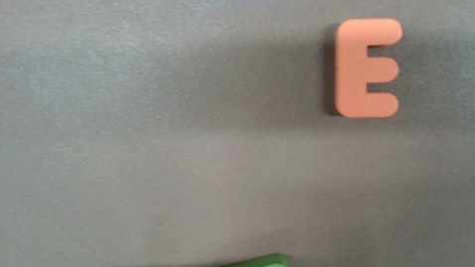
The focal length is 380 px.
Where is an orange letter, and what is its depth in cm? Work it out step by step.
Pixel: (357, 70)
Endpoints: (368, 19), (368, 117)
Size in pixels = 117 − 19 = 98 px
True size ≈ 3.2 cm
Distance from the camera = focal length × true size ÷ size in pixels = 380 × 3.2 ÷ 98 = 12.4 cm
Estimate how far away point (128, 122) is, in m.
0.14
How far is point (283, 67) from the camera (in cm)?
13.4
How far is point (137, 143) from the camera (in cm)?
13.9
